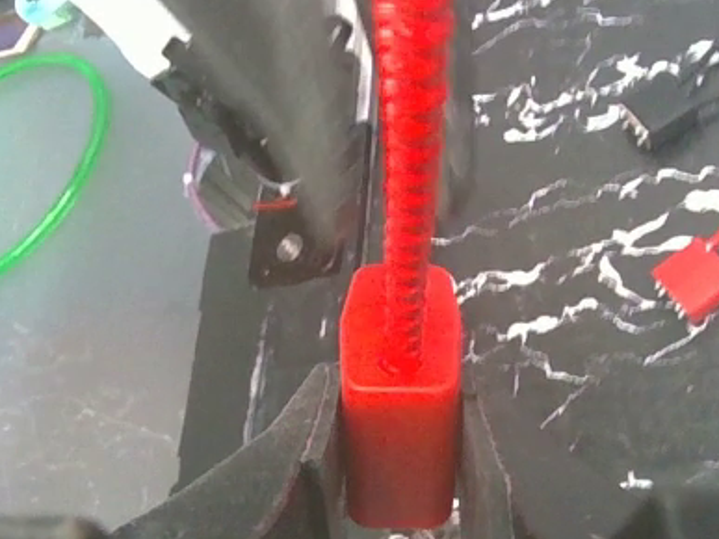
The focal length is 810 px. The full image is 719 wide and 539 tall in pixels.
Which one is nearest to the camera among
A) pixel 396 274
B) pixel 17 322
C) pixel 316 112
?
pixel 396 274

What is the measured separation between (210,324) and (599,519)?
1.665 ft

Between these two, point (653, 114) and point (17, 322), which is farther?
point (17, 322)

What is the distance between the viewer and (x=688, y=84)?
468 mm

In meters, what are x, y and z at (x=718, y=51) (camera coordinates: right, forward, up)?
(0.215, 0.467, 0.131)

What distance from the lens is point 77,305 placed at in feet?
2.14

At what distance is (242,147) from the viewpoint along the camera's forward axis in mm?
523

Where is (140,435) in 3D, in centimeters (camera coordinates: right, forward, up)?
(-14.6, 55.1, -11.1)

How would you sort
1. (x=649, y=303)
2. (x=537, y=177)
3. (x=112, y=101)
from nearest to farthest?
(x=649, y=303), (x=537, y=177), (x=112, y=101)

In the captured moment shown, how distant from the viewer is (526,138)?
510mm

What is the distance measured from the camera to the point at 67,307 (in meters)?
0.66

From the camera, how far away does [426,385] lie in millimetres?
113

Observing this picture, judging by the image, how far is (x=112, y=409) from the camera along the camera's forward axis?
0.57 m

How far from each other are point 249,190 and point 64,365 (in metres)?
0.19

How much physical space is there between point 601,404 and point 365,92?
0.30 meters

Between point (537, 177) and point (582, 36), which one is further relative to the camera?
point (582, 36)

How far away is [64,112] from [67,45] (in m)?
0.10

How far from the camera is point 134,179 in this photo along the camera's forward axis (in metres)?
0.69

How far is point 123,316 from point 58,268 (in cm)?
10.6

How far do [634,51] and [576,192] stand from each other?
0.11 m

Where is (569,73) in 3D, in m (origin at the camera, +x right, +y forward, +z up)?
(0.138, 0.519, 0.128)

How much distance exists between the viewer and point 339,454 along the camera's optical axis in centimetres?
11.9

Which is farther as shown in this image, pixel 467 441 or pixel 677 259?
pixel 677 259
